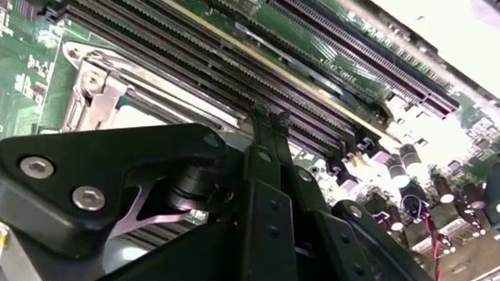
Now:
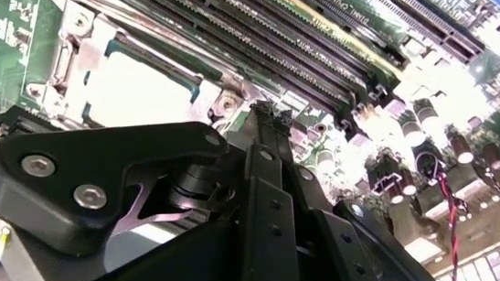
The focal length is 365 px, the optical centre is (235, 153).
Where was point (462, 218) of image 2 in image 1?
[446, 251]
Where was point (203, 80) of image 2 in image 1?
hidden
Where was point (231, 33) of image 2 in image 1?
[232, 89]
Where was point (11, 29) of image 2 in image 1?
[28, 83]
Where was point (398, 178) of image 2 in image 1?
[386, 215]
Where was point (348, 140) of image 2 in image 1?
[339, 185]
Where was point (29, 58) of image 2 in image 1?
[44, 107]
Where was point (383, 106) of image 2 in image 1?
[370, 156]
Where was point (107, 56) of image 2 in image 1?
[117, 109]
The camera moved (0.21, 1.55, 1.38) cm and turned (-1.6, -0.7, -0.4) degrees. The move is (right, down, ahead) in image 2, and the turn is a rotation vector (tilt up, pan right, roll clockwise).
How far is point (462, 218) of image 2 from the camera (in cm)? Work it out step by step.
In image 1: (446, 251)
Lens distortion: small
Corrected for the turn = (446, 251) rotated by (1.6, 0.7, 0.4) degrees = (450, 242)
Disparity in y = 242 − 218 = 24 px
Pixels from centre = 242 − 153 = 89 px
Depth = (focal length × move down − pixels from centre × move ahead) ÷ disparity = (365 × 1.55 − 89 × 1.38) ÷ 24 = (565.75 − 122.82) ÷ 24 = 442.93 ÷ 24 = 18.5 cm
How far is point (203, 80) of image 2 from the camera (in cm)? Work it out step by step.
In image 1: hidden, so can't triangulate
Estimated depth ≈ 15.7 cm
